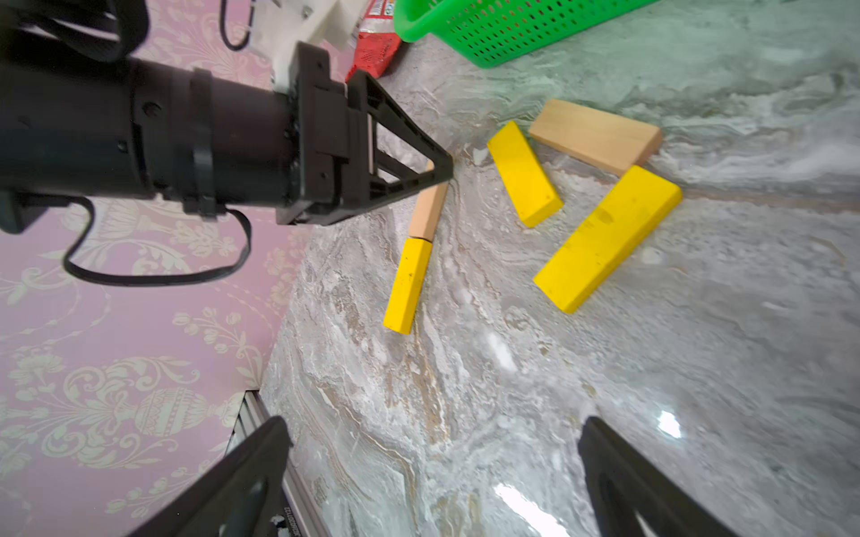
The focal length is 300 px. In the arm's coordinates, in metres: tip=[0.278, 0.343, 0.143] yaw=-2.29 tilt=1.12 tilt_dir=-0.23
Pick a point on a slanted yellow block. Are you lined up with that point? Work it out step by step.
Slanted yellow block: at (416, 249)
Going straight down, the gripper lands at: (585, 430)
Gap right in the picture ~ -0.126 m
Gap up in the picture ~ 0.153 m
Picture right, in the arm's axes = (cos(yaw), sin(yaw)) = (cos(-2.29), sin(-2.29)) = (-0.659, -0.752)
Picture up, in the arm's axes = (-sin(yaw), cos(yaw)) = (0.752, -0.659)
Move = gap right * picture right + gap up * picture up = -0.126 * (-0.659, -0.752) + 0.153 * (0.752, -0.659) = (0.198, -0.006) m
Target = tip + move = (0.278, 0.343) + (0.198, -0.006) = (0.476, 0.337) m
Length of the move = sqrt(0.198**2 + (-0.006)**2) = 0.198 m
Lined up (within 0.02 m)? 0.198 >= 0.02, so no
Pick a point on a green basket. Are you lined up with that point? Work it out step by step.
Green basket: at (494, 30)
Going straight down, the gripper lands at: (585, 430)
Gap right in the picture ~ 0.008 m (as if seen from straight overhead; perspective puts the point's pixel left of the landing spot)
Gap up in the picture ~ 0.287 m
Picture right, in the arm's axes = (cos(yaw), sin(yaw)) = (cos(-2.29), sin(-2.29)) = (-0.659, -0.752)
Picture up, in the arm's axes = (-sin(yaw), cos(yaw)) = (0.752, -0.659)
Move = gap right * picture right + gap up * picture up = 0.008 * (-0.659, -0.752) + 0.287 * (0.752, -0.659) = (0.211, -0.195) m
Target = tip + move = (0.278, 0.343) + (0.211, -0.195) = (0.489, 0.148) m
Length of the move = sqrt(0.211**2 + (-0.195)**2) = 0.287 m
Lined up (within 0.02 m)? 0.287 >= 0.02, so no
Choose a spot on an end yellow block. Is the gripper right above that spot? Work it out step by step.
End yellow block: at (643, 196)
Going straight down, the gripper lands at: (585, 430)
Gap right in the picture ~ 0.064 m
Gap up in the picture ~ 0.113 m
Picture right, in the arm's axes = (cos(yaw), sin(yaw)) = (cos(-2.29), sin(-2.29)) = (-0.659, -0.752)
Picture up, in the arm's axes = (-sin(yaw), cos(yaw)) = (0.752, -0.659)
Move = gap right * picture right + gap up * picture up = 0.064 * (-0.659, -0.752) + 0.113 * (0.752, -0.659) = (0.043, -0.123) m
Target = tip + move = (0.278, 0.343) + (0.043, -0.123) = (0.321, 0.220) m
Length of the move = sqrt(0.043**2 + (-0.123)**2) = 0.130 m
Lined up (within 0.02 m)? 0.130 >= 0.02, so no
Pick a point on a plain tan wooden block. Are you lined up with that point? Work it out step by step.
Plain tan wooden block: at (613, 142)
Going straight down, the gripper lands at: (585, 430)
Gap right in the picture ~ 0.060 m
Gap up in the picture ~ 0.156 m
Picture right, in the arm's axes = (cos(yaw), sin(yaw)) = (cos(-2.29), sin(-2.29)) = (-0.659, -0.752)
Picture up, in the arm's axes = (-sin(yaw), cos(yaw)) = (0.752, -0.659)
Move = gap right * picture right + gap up * picture up = 0.060 * (-0.659, -0.752) + 0.156 * (0.752, -0.659) = (0.078, -0.148) m
Target = tip + move = (0.278, 0.343) + (0.078, -0.148) = (0.356, 0.195) m
Length of the move = sqrt(0.078**2 + (-0.148)**2) = 0.167 m
Lined up (within 0.02 m)? 0.167 >= 0.02, so no
